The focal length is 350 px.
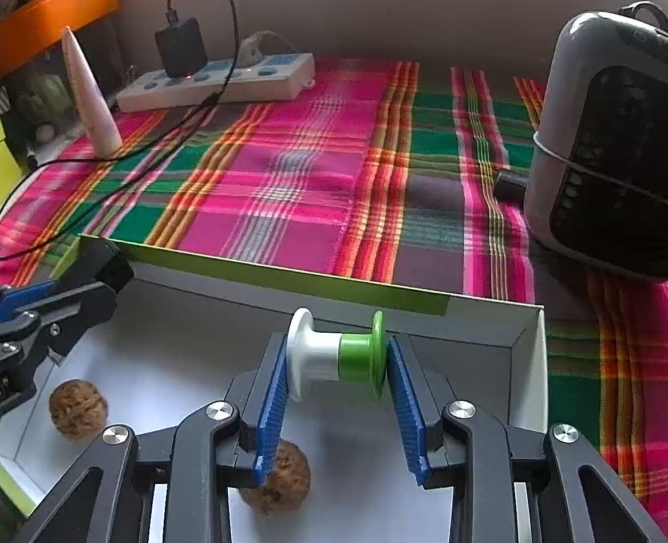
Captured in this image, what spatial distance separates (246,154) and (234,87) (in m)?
0.11

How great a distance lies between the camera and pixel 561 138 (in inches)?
4.90

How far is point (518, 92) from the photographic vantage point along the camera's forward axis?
0.987ft

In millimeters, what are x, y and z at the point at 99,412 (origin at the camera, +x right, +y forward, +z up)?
(-106, 124, -65)

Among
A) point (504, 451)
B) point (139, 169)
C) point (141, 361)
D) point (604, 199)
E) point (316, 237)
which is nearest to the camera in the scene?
point (504, 451)

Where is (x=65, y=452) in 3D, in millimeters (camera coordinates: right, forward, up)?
(-137, 123, -95)

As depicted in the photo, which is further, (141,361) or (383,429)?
(141,361)

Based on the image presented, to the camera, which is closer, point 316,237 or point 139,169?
point 316,237

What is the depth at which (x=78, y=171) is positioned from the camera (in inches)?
11.33

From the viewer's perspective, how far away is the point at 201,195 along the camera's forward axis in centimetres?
22.8

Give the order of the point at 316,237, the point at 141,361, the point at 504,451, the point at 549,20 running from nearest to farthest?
the point at 504,451 → the point at 141,361 → the point at 316,237 → the point at 549,20

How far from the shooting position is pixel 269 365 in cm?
9.8

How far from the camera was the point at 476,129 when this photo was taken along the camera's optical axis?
0.26m

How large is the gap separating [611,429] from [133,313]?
25.0 cm

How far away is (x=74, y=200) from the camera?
0.26 meters

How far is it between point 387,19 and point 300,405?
1.423 feet

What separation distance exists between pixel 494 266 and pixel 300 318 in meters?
0.11

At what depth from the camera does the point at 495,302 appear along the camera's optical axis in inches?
4.70

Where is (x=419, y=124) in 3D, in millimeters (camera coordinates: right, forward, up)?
(70, 265, 120)

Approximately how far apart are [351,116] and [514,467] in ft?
0.92

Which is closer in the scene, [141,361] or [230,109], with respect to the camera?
[141,361]

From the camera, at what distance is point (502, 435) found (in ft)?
0.22

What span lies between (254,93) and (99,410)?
0.989ft
